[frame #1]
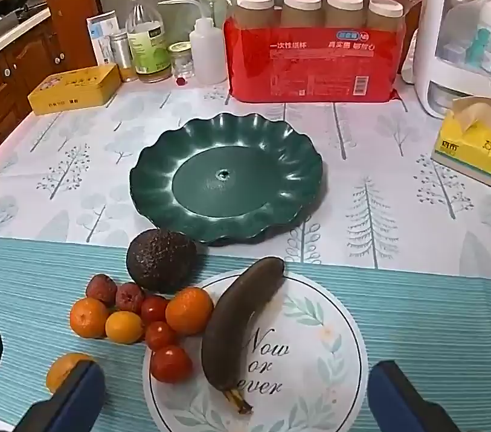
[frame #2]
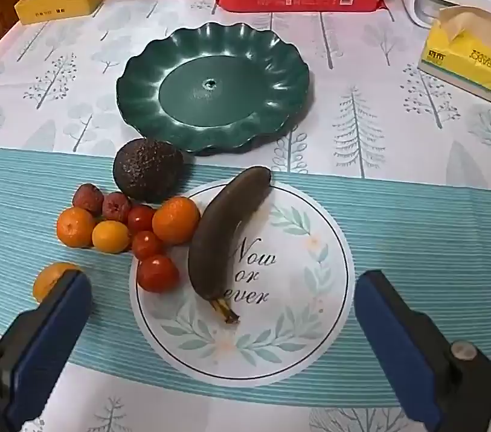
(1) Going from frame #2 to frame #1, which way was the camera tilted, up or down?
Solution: up
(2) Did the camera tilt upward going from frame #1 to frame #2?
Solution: no
